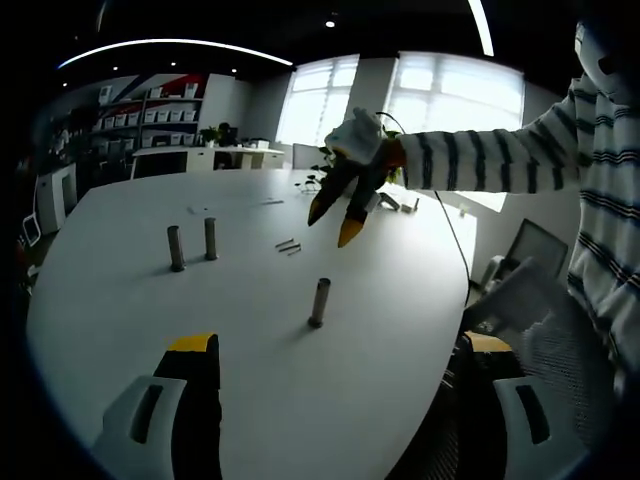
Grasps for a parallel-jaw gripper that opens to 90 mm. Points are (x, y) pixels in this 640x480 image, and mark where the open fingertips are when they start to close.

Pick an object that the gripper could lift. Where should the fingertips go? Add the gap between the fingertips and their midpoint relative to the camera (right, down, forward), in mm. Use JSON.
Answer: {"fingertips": [[295, 304], [341, 302]], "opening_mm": 53, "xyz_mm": [-19, 64, 227]}

